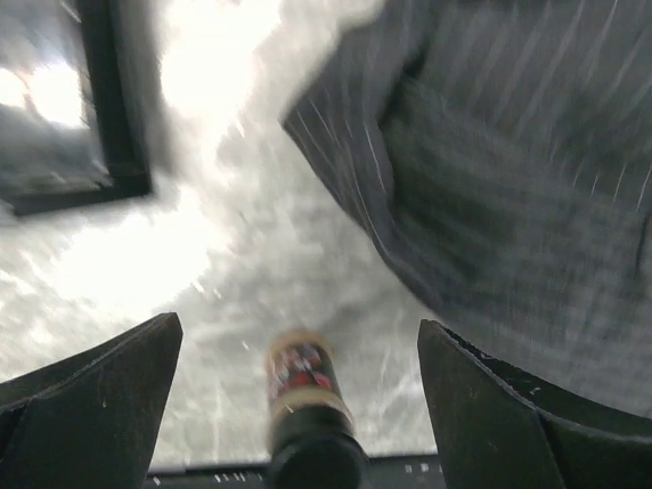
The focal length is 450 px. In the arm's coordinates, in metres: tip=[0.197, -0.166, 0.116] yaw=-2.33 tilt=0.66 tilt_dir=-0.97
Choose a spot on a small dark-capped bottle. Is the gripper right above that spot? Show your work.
Small dark-capped bottle: pixel (319, 459)
Where the gripper would land: (277, 261)
Offset right in the image ≈ 0.008 m
Offset up in the image ≈ -0.055 m
Image right, in the arm's axes = (cos(yaw), sin(yaw)) = (cos(-2.33), sin(-2.33)) = (-0.688, -0.725)
Image up, in the arm's axes = (-sin(yaw), cos(yaw)) = (0.725, -0.688)
Move = offset right * image right + offset up * image up = 0.008 * (-0.688, -0.725) + (-0.055) * (0.725, -0.688) = (-0.045, 0.032) m
New position = tip + move = (0.197, -0.166) + (-0.045, 0.032) = (0.152, -0.134) m
Length of the move = sqrt((-0.045)^2 + 0.032^2) = 0.055 m
Lined up (within 0.02 m)? 0.055 >= 0.02, so no
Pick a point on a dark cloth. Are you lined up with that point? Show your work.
Dark cloth: pixel (496, 135)
Where the gripper would land: (277, 261)
Offset right in the image ≈ 0.092 m
Offset up in the image ≈ 0.066 m
Image right, in the arm's axes = (cos(yaw), sin(yaw)) = (cos(-2.33), sin(-2.33)) = (-0.688, -0.725)
Image up, in the arm's axes = (-sin(yaw), cos(yaw)) = (0.725, -0.688)
Move = offset right * image right + offset up * image up = 0.092 * (-0.688, -0.725) + 0.066 * (0.725, -0.688) = (-0.015, -0.112) m
New position = tip + move = (0.197, -0.166) + (-0.015, -0.112) = (0.182, -0.278) m
Length of the move = sqrt((-0.015)^2 + (-0.112)^2) = 0.113 m
Lined up (within 0.02 m)? 0.113 >= 0.02, so no
